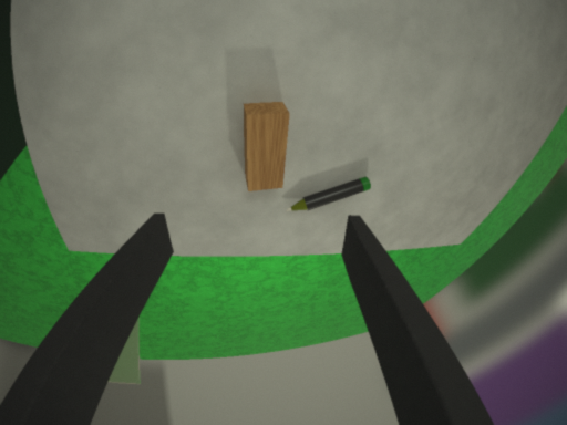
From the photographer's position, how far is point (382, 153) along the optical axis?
0.289m

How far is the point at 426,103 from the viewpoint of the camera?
24.5 cm

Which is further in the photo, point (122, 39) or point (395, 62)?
point (395, 62)

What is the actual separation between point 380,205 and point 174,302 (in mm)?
2115

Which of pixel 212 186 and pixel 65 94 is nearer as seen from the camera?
pixel 65 94

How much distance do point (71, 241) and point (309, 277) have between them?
79.85 inches

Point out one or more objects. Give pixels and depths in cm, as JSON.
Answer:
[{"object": "block", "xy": [265, 144], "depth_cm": 21.7}, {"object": "marker", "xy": [332, 195], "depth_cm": 30.1}]

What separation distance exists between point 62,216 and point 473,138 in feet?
1.890

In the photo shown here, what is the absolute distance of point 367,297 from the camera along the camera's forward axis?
0.266ft

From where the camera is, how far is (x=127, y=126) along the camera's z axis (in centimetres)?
19.2

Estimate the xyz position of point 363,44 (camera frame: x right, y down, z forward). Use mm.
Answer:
(71, -148, 186)

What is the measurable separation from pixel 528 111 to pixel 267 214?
490 mm

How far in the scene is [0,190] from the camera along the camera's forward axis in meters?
0.783

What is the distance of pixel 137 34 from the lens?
0.139 m

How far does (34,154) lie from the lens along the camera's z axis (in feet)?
0.559

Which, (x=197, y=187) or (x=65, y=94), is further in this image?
(x=197, y=187)

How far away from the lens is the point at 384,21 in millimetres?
171

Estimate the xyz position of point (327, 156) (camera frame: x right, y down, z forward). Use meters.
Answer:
(0.048, -0.061, 0.275)
